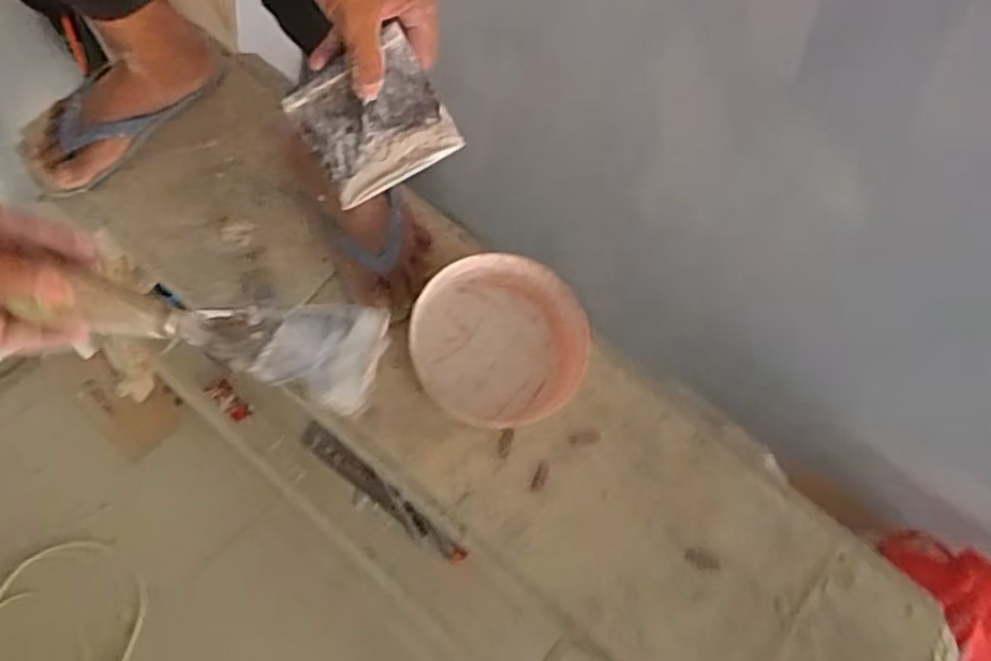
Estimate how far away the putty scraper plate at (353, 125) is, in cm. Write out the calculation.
Edge pixels: (335, 59), (407, 181)
True span ≈ 9.5 cm
Apparent span = √((407 - 335)² + (181 - 59)²) = 142 px
Focal length ≈ 700 px
Depth = focal length · true span / apparent span = 700 · 9.5 / 142 = 46.8 cm
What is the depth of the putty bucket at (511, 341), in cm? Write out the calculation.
Edge pixels: (407, 341), (592, 341)
True span ≈ 19.2 cm
Apparent span = 592 - 407 = 185 px
Depth = focal length · true span / apparent span = 700 · 19.2 / 185 = 72.6 cm
